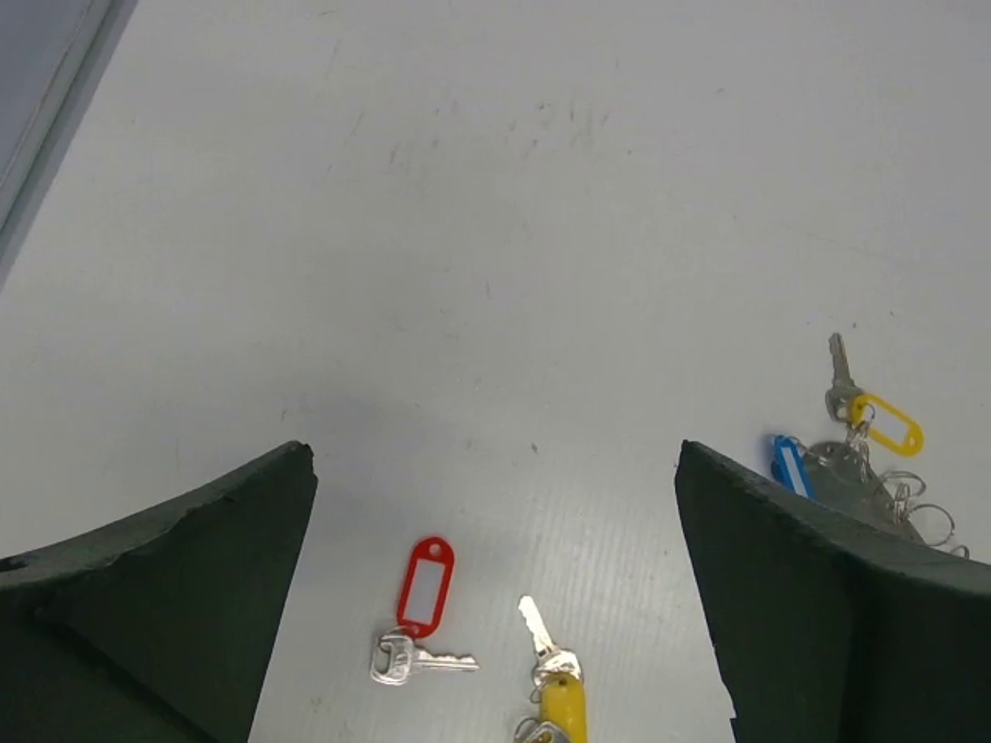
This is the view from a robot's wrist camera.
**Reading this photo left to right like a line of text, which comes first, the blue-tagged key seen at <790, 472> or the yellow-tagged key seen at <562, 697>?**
the yellow-tagged key

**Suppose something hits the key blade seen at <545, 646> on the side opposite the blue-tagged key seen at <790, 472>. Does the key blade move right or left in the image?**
right

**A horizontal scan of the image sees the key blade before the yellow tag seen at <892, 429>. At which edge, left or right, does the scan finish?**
right

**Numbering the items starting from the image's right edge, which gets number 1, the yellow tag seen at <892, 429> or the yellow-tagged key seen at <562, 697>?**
the yellow tag

